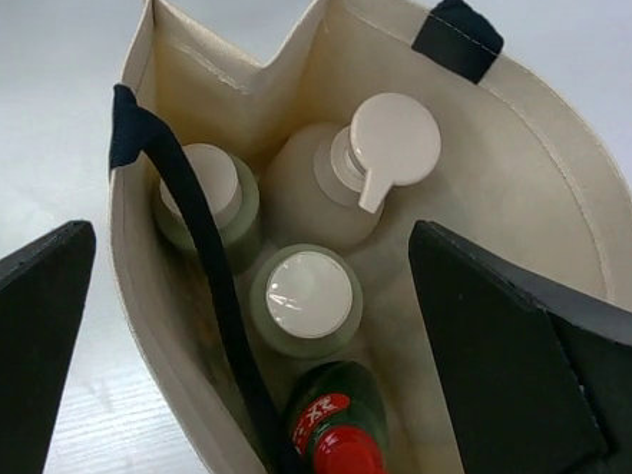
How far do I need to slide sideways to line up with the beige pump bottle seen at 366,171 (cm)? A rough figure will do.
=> right: 6cm
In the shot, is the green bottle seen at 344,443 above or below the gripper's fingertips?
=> below
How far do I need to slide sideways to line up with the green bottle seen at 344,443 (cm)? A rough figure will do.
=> right: 4cm
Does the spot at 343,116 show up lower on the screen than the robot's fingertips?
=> no
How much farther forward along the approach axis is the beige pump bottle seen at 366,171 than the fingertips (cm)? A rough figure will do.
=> around 10cm
